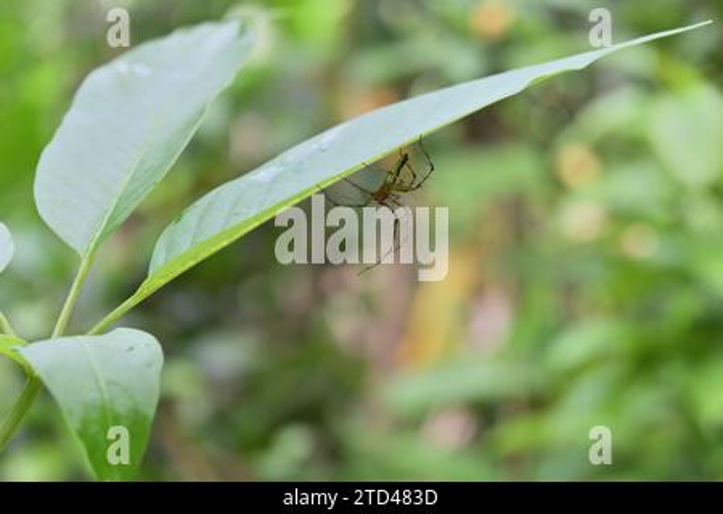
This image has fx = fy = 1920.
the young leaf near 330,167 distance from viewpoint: 0.33 metres.
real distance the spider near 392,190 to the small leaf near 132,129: 0.07 metres.
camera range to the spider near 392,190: 0.43 metres.
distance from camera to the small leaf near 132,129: 0.39 metres.
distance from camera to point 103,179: 0.37 metres.
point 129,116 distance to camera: 0.40 metres.
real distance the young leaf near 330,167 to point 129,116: 0.08 metres.
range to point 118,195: 0.37 metres.
